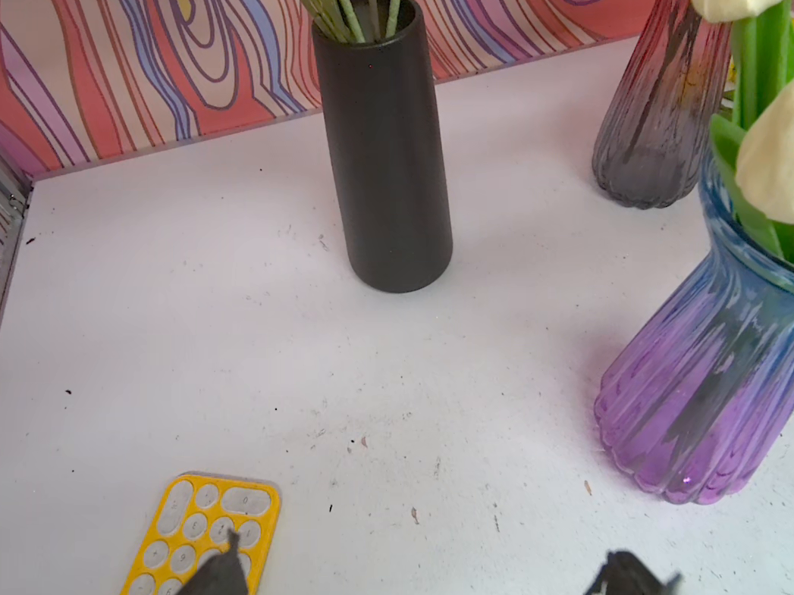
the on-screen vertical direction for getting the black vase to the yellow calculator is down
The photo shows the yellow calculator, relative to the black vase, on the left.
